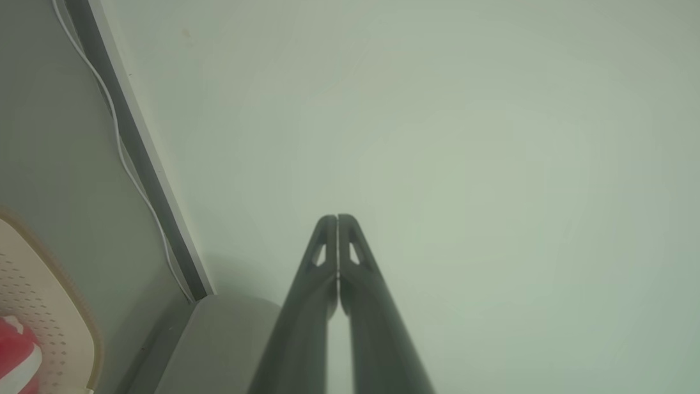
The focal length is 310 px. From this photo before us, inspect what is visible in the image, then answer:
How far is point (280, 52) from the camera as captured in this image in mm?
585

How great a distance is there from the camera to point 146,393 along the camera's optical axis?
1.864ft

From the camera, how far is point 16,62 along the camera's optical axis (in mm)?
446

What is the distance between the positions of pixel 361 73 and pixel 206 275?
2.292 ft

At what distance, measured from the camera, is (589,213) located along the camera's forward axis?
0.728 meters

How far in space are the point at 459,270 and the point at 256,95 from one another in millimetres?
666

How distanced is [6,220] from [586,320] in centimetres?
125.1

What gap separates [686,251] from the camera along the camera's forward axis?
750mm

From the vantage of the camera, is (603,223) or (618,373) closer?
(603,223)

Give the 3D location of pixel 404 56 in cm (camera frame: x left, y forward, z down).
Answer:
(-10.4, 58.0, -26.1)

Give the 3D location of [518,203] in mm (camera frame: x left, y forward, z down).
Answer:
(-394, 724, 14)

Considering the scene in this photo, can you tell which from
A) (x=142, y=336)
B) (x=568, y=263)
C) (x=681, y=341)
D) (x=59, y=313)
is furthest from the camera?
(x=681, y=341)

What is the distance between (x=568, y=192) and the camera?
704 mm

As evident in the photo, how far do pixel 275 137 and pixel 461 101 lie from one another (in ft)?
1.278

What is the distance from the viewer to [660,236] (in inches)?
28.94

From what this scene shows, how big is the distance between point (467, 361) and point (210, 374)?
825mm

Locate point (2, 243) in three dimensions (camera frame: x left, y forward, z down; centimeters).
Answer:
(38.4, 31.6, 5.1)

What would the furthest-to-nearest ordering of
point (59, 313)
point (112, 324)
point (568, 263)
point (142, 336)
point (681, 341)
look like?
point (681, 341), point (568, 263), point (142, 336), point (112, 324), point (59, 313)

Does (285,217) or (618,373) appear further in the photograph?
(618,373)

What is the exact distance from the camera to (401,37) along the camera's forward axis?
564 mm

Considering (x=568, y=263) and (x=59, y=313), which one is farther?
(x=568, y=263)

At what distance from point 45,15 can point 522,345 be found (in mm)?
1406

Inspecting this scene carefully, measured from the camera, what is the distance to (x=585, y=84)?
0.586 metres
